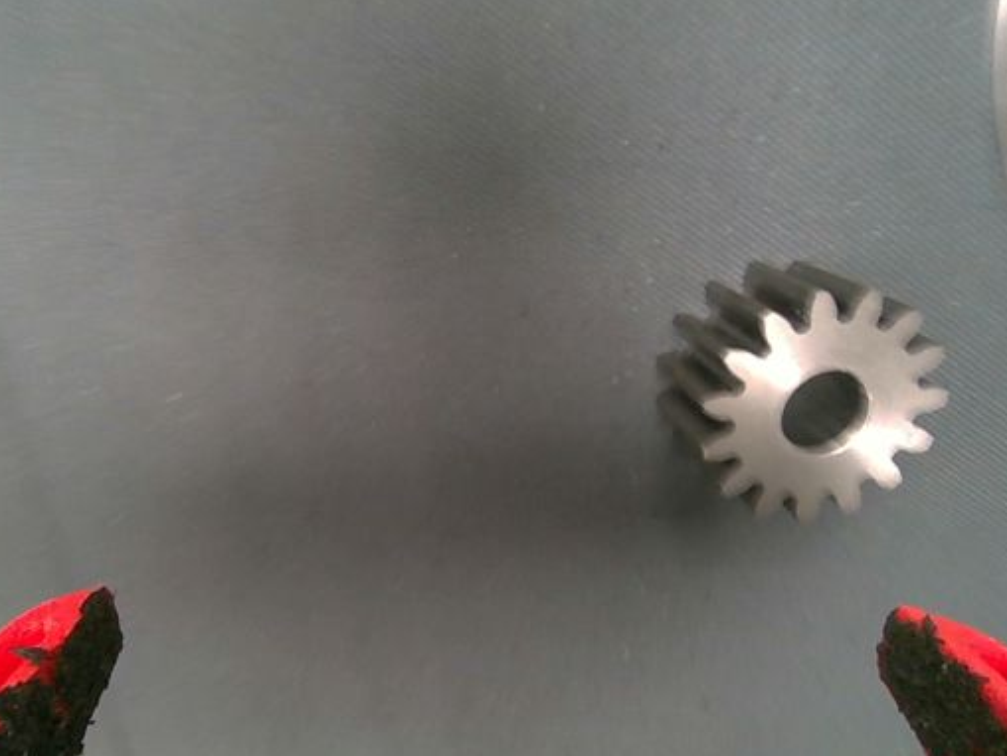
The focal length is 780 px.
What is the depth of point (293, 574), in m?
0.17
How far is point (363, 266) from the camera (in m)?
0.14
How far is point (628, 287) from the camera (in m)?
0.15
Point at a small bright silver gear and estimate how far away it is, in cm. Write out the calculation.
Pixel: (750, 406)
Endpoints: (688, 350), (928, 447)
Size in pixels = √((928 − 688)² + (447 − 350)²) = 259 px
Real size ≈ 4.5 cm
Distance = focal length × real size ÷ size in pixels = 780 × 4.5 ÷ 259 = 13.6 cm
